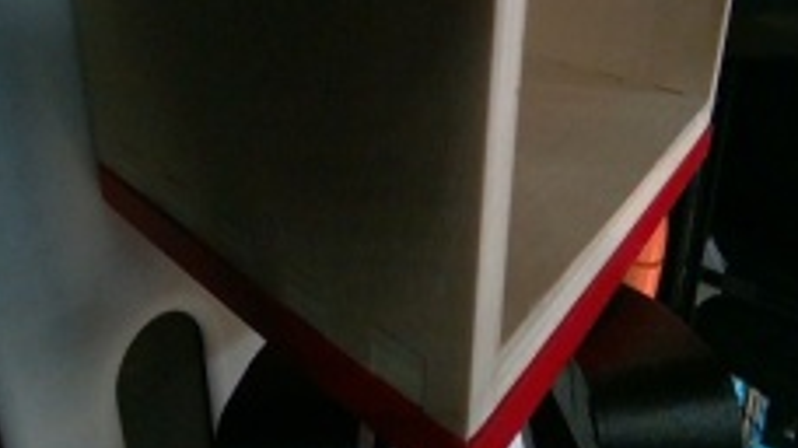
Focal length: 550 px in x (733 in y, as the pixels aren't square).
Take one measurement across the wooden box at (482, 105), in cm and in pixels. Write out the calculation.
Real span: about 11.8 cm
Edge pixels: (92, 105), (708, 105)
Apparent span = 708 - 92 = 616 px
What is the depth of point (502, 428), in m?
0.062
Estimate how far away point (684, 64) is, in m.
0.117
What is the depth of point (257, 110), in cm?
6.7
